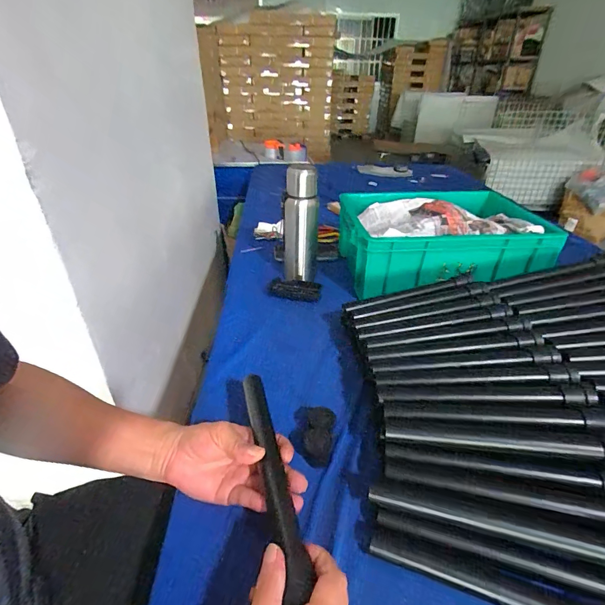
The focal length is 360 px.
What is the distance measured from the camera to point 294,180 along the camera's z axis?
695 mm

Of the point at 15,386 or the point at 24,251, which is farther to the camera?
the point at 24,251

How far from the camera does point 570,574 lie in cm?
32.3

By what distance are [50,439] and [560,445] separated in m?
0.53

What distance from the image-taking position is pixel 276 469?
1.240ft

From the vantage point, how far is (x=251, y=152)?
194.6 centimetres

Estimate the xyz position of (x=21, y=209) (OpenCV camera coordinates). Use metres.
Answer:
(-0.457, -0.151, 0.590)

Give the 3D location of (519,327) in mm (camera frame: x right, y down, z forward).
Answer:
(318, 37, 533)

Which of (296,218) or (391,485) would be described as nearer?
(391,485)

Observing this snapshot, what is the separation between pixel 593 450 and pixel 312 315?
0.46 m

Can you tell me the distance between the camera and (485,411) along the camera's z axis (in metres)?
0.42

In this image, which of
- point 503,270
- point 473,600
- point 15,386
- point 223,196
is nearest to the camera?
point 473,600

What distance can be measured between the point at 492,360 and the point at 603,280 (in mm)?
300

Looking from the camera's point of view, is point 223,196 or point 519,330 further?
point 223,196

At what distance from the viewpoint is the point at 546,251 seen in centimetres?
70.9

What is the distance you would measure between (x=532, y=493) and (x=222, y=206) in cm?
155.8

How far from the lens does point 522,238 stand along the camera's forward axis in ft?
2.26

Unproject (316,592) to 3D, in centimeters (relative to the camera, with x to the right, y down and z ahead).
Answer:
(1.0, 20.7, 25.9)

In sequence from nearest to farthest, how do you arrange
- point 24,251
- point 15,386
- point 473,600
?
1. point 473,600
2. point 15,386
3. point 24,251

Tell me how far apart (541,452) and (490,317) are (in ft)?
0.77

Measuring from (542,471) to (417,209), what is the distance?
0.63m

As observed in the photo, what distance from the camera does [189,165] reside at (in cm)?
145.4

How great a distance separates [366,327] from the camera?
1.880ft
